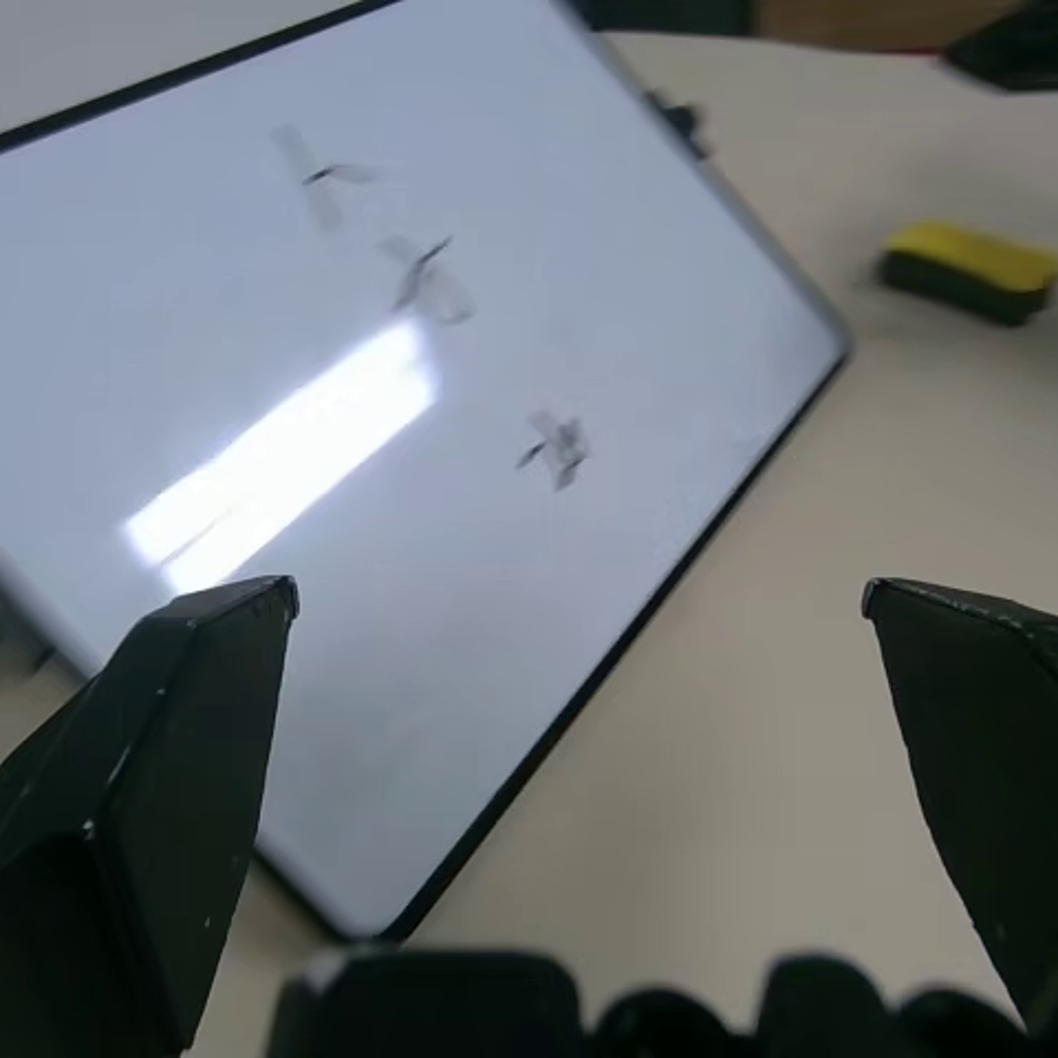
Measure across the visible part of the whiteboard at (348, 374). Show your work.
Physical size ≈ 19.5 cm
Edge pixels: (67, 111), (631, 638)
Size in pixels = √((631 - 67)² + (638 - 111)²) = 772 px
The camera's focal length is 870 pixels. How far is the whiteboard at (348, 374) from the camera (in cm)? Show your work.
Depth = focal length × physical size / size in pixels = 870 × 19.5 / 772 = 22.0 cm
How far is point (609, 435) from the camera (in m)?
0.258
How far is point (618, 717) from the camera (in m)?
0.235
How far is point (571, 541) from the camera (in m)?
0.237
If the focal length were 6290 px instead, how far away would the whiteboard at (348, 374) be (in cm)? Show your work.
Depth = focal length × physical size / size in pixels = 6290 × 19.5 / 772 = 158.9 cm
